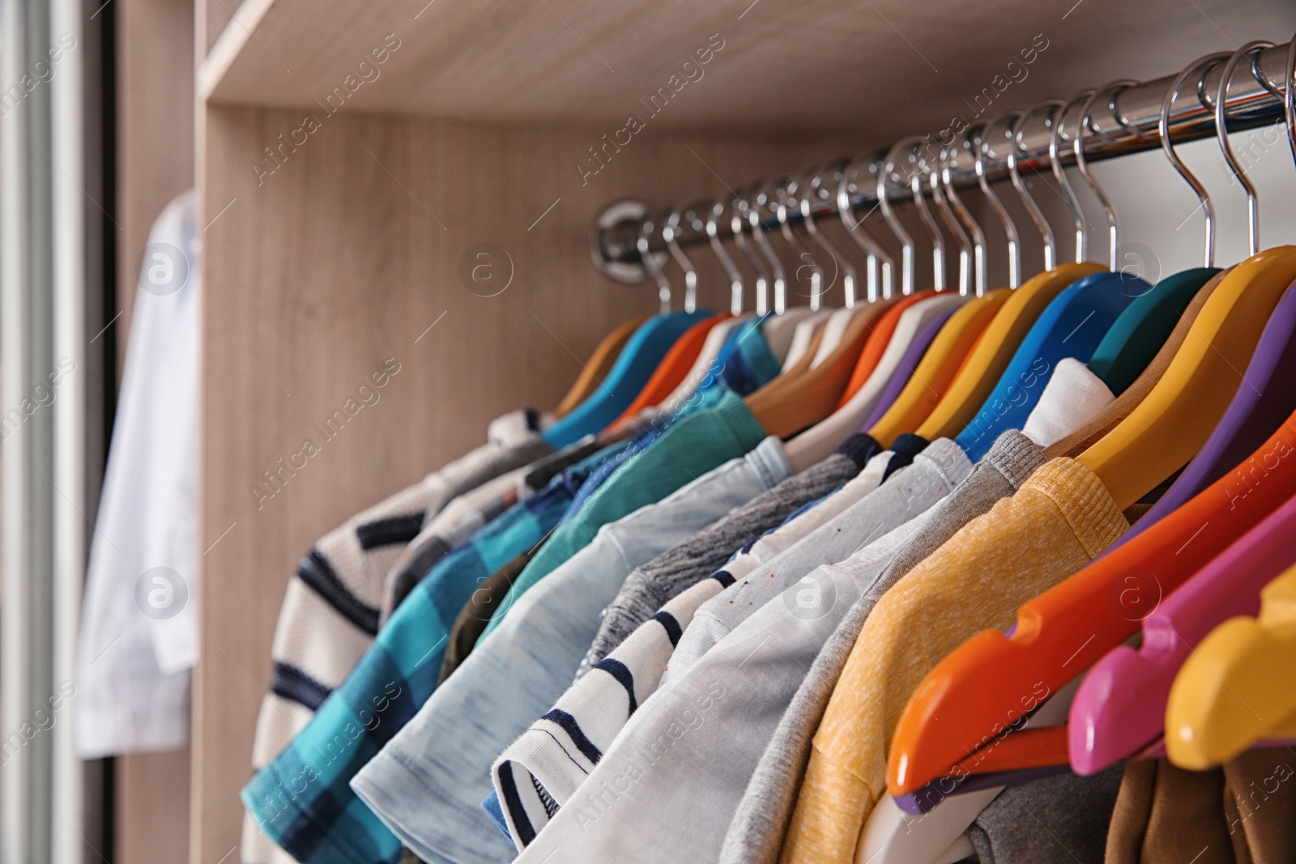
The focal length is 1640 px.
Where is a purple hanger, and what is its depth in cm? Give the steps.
Pixel: (909, 365)
Edges: (865, 430), (952, 306)
Apparent size = √((952 - 865)² + (430 - 306)²) = 151 px
Real size ≈ 9.7 cm
Depth = focal length · real size / apparent size = 1640 · 9.7 / 151 = 105.4 cm
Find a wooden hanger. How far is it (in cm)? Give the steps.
Pixel: (1138, 385)
Edges: (1055, 457), (1228, 271)
Apparent size = √((1228 - 1055)² + (457 - 271)²) = 254 px
Real size ≈ 13.1 cm
Depth = focal length · real size / apparent size = 1640 · 13.1 / 254 = 84.6 cm
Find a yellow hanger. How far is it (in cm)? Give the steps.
Pixel: (1011, 310)
Edges: (957, 434), (1055, 105)
Apparent size = √((1055 - 957)² + (434 - 105)²) = 343 px
Real size ≈ 20.3 cm
Depth = focal length · real size / apparent size = 1640 · 20.3 / 343 = 97.1 cm
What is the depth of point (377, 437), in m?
1.401
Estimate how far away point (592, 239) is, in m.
1.454
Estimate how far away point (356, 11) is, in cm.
106.9
